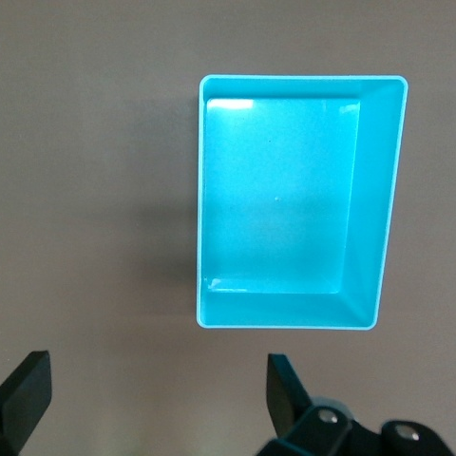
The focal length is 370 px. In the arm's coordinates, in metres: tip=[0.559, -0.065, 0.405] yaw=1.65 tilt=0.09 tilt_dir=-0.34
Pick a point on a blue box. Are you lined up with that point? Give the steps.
Blue box: at (299, 151)
Going straight down, the gripper lands at: (186, 217)
Gap right in the image ≈ 0.165 m
Gap up in the image ≈ 0.096 m
Image right, in the arm's axes = (cos(yaw), sin(yaw)) = (cos(1.65), sin(1.65)) = (-0.079, 0.997)
Image up, in the arm's axes = (-sin(yaw), cos(yaw)) = (-0.997, -0.079)
Move = gap right · image right + gap up · image up = 0.165 · (-0.079, 0.997) + 0.096 · (-0.997, -0.079) = (-0.109, 0.157) m
Goal = tip + move = (0.559, -0.065) + (-0.109, 0.157) = (0.450, 0.092) m
Distance to move = √((-0.109)² + 0.157²) = 0.191 m
Lined up (within 0.02 m)? 0.191 ≥ 0.02, so no
